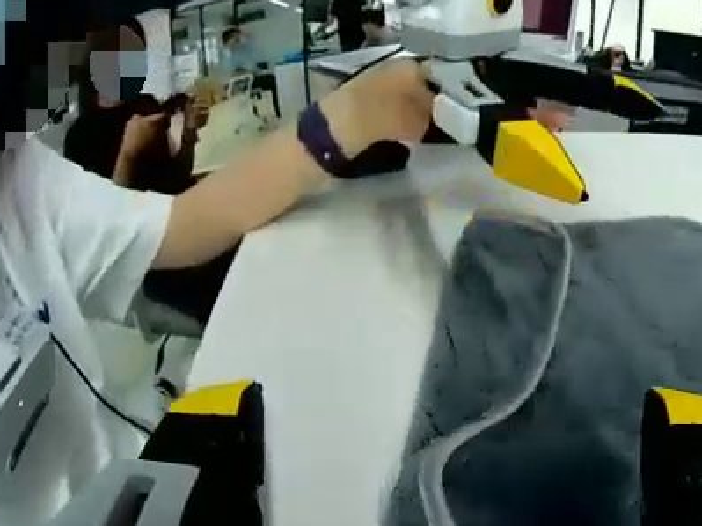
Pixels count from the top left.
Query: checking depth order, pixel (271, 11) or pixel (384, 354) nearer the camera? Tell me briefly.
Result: Pixel (384, 354) is closest.
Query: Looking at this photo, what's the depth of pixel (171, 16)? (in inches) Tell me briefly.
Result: That's 193.8in.
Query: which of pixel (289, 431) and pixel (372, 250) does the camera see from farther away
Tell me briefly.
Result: Pixel (372, 250), it's more distant.
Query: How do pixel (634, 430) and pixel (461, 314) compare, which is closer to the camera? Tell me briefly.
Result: Should be pixel (634, 430).
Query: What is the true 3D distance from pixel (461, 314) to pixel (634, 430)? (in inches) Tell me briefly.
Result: I get 4.5in.
